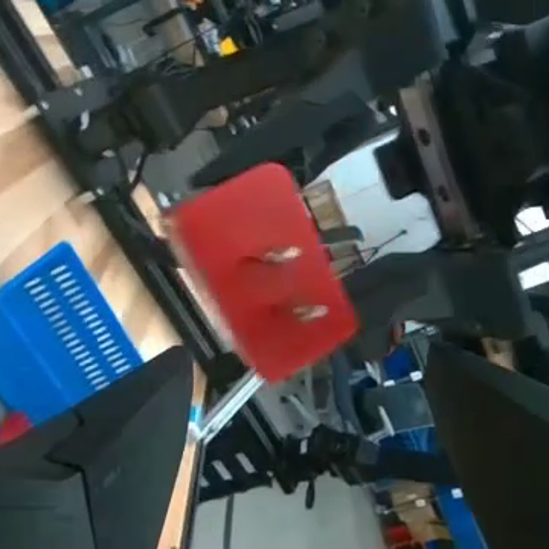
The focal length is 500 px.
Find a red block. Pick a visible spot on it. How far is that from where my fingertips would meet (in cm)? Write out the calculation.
Where the fingertips would meet: at (317, 366), depth: about 11.0 cm
Red block: at (243, 227), depth: about 11.3 cm
Ahead = object depth - fingertip depth = 11.3 - 11.0 = 0.3 cm
Right of the fingertips: about -1.6 cm
Down from the fingertips: about -3.1 cm
Straight-line distance = sqrt(ahead^2 + right^2 + down^2) = sqrt(0.3^2 + (-1.6)^2 + (-3.1)^2) = 3.5 cm
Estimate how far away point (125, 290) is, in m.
0.602
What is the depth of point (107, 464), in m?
0.063
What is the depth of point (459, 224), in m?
0.173
